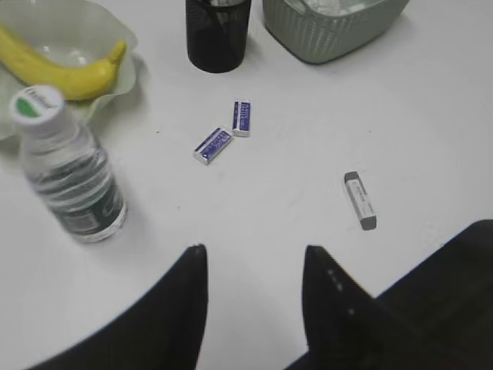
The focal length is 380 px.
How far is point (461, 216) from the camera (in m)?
0.42
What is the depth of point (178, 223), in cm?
38.1
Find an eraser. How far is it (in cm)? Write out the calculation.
Pixel: (213, 145)
Opposite edges: (198, 160), (227, 131)
Size in the image = sqrt((227 - 198)^2 + (160 - 131)^2) = 41 px
Actual size ≈ 4.8 cm
Distance = focal length * actual size / size in the image = 380 * 4.8 / 41 = 44.5 cm
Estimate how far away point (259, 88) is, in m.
0.49
